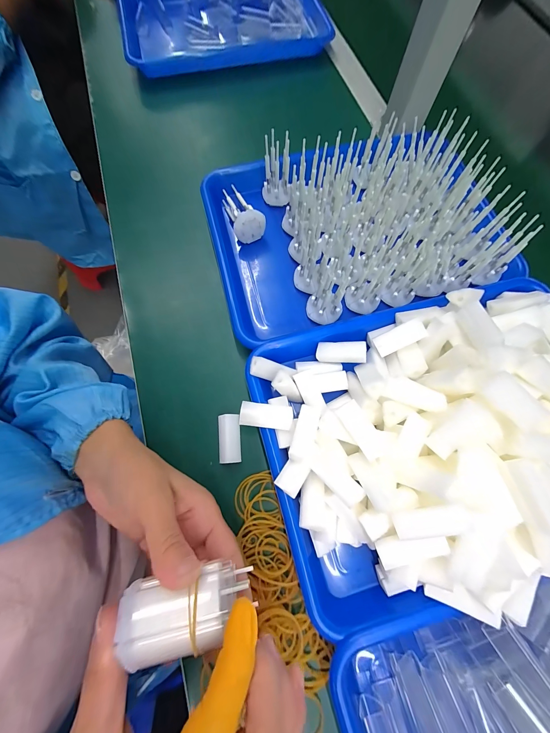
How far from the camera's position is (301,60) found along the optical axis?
18.40 inches

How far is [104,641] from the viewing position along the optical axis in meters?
0.137

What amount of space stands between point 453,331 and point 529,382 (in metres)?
0.068

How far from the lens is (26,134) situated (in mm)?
610

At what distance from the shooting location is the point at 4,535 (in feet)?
0.532

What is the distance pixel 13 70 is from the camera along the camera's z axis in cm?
54.4

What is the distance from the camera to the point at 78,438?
0.713ft

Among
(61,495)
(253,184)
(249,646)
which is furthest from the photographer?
(253,184)

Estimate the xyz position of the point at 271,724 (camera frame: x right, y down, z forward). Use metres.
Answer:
(-0.002, 0.159, 0.121)

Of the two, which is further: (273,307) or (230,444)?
(273,307)

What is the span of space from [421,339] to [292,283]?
151 millimetres

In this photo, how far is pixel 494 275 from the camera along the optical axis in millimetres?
307

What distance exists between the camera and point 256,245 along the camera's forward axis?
1.112 ft

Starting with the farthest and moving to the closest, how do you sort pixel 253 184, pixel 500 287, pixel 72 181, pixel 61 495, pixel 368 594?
pixel 72 181 > pixel 253 184 > pixel 500 287 > pixel 368 594 > pixel 61 495

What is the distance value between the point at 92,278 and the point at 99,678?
4.264 ft

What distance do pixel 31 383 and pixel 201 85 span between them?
0.522 metres

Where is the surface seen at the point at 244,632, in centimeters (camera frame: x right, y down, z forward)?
(-1.5, 13.3, 13.5)

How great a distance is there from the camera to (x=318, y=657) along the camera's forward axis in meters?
0.216

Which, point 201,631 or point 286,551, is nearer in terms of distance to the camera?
point 201,631

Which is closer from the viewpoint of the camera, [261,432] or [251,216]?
[261,432]

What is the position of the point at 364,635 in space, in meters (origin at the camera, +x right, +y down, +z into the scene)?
(0.066, 0.199, 0.200)

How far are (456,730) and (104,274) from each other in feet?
4.547

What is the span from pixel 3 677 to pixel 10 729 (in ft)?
0.086
